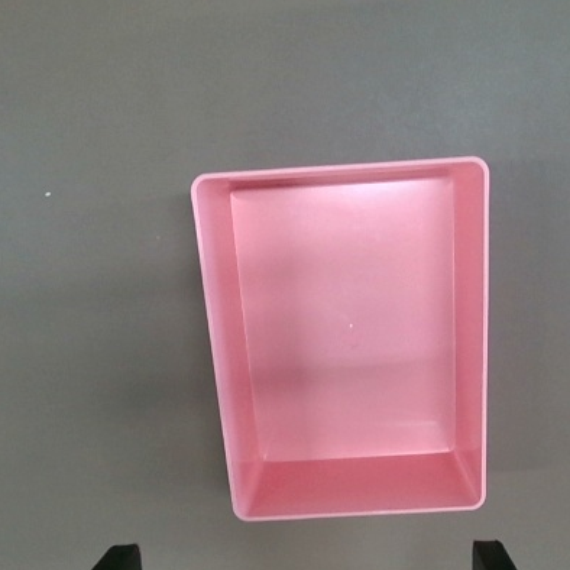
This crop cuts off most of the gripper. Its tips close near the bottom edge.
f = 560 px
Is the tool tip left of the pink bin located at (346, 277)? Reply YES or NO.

YES.

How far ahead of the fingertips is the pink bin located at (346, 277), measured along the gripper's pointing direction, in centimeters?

41.8 centimeters.

